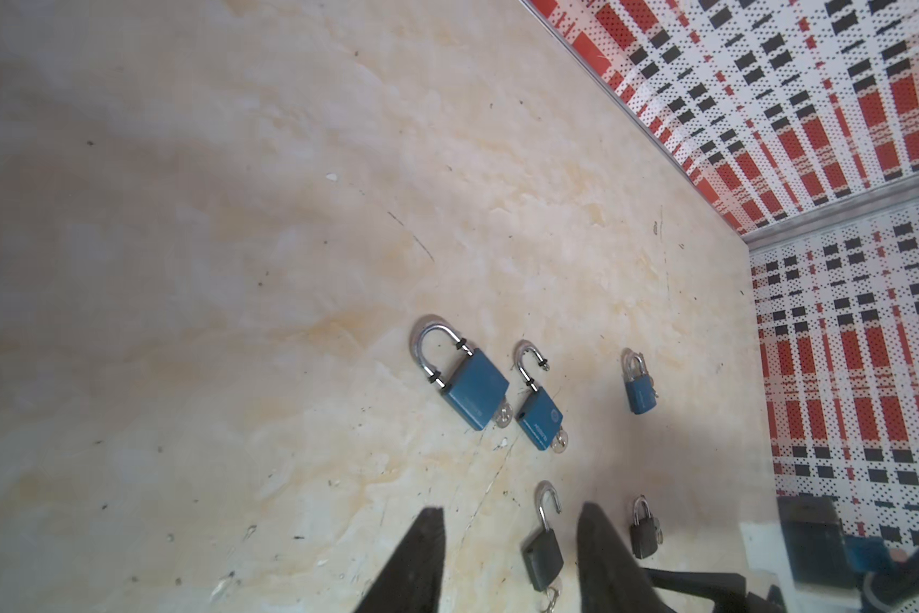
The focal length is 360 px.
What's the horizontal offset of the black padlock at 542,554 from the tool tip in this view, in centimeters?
2.7 centimeters to the right
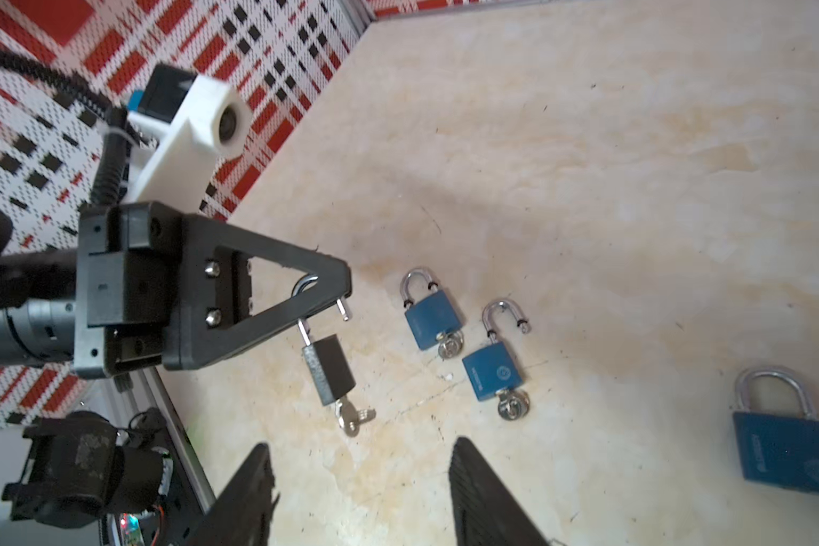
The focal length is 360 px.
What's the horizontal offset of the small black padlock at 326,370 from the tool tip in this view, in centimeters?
1.3 centimeters to the left
